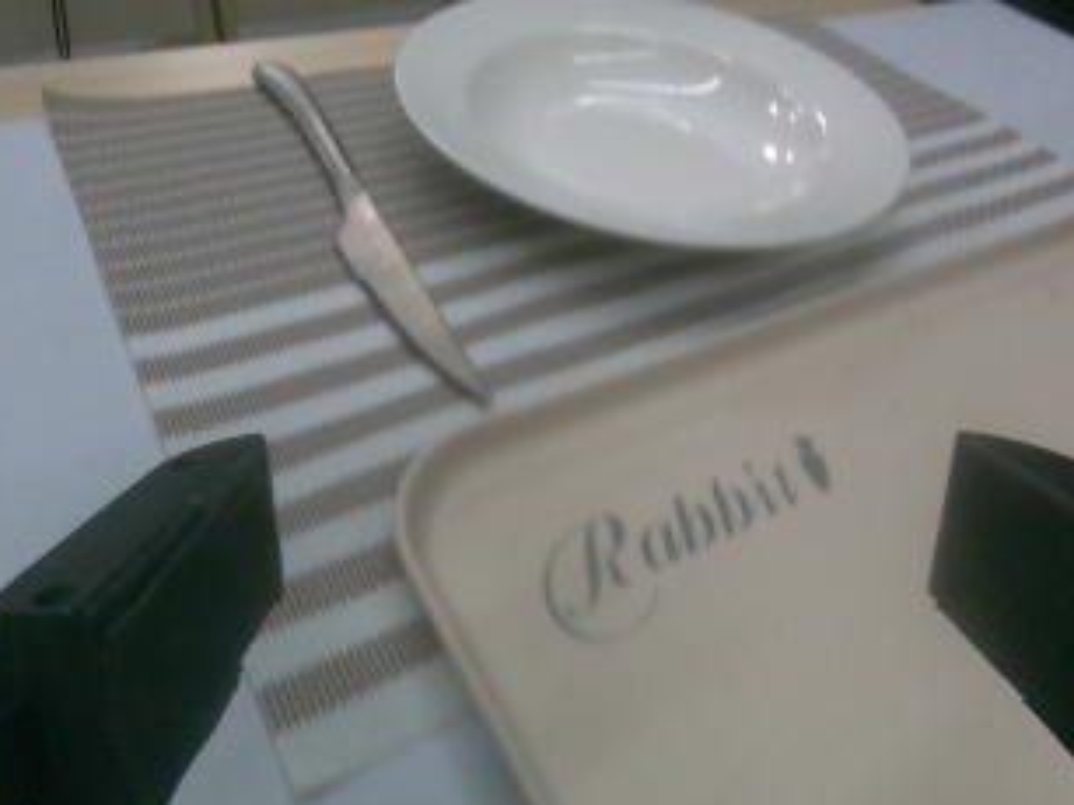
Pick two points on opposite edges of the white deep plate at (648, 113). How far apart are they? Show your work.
True size: about 20.0 cm
Opposite edges: (401, 89), (904, 152)
Size in the image = sqrt((904 - 401)^2 + (152 - 89)^2) = 507 px
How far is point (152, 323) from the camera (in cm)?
23.5
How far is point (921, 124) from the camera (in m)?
0.398
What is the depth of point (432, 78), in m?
0.300
